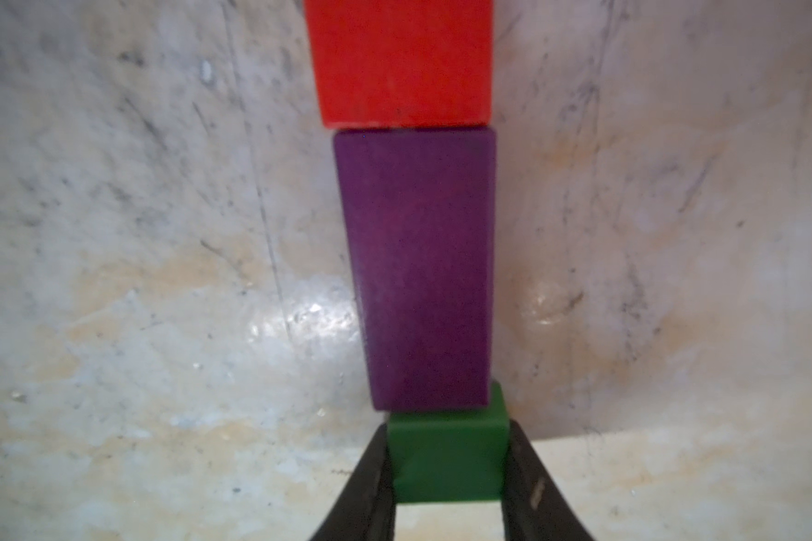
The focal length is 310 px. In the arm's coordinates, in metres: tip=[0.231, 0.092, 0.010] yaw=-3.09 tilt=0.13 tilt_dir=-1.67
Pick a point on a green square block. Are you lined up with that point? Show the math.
Green square block: pixel (446, 447)
Where the gripper would land: (445, 449)
Gap right in the picture ≈ 0.000 m
Gap up in the picture ≈ 0.013 m
Picture right, in the arm's axes = (cos(yaw), sin(yaw)) = (cos(-3.09), sin(-3.09)) = (-0.999, -0.052)
Picture up, in the arm's axes = (-sin(yaw), cos(yaw)) = (0.052, -0.999)
Move = gap right · picture right + gap up · picture up = 0.000 · (-0.999, -0.052) + 0.013 · (0.052, -0.999) = (0.001, -0.013) m
New position = tip + move = (0.231, 0.092) + (0.001, -0.013) = (0.232, 0.079) m
Distance to move = √(0.001² + (-0.013)²) = 0.013 m
Lined up (within 0.02 m)? 0.013 < 0.02, so yes
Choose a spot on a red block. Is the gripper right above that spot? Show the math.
Red block: pixel (416, 89)
Where the gripper would land: (445, 449)
Gap right in the picture ≈ -0.006 m
Gap up in the picture ≈ 0.089 m
Picture right, in the arm's axes = (cos(yaw), sin(yaw)) = (cos(-3.09), sin(-3.09)) = (-0.999, -0.052)
Picture up, in the arm's axes = (-sin(yaw), cos(yaw)) = (0.052, -0.999)
Move = gap right · picture right + gap up · picture up = -0.006 · (-0.999, -0.052) + 0.089 · (0.052, -0.999) = (0.011, -0.089) m
New position = tip + move = (0.231, 0.092) + (0.011, -0.089) = (0.242, 0.003) m
Distance to move = √(0.011² + (-0.089)²) = 0.090 m
Lined up (within 0.02 m)? 0.090 ≥ 0.02, so no
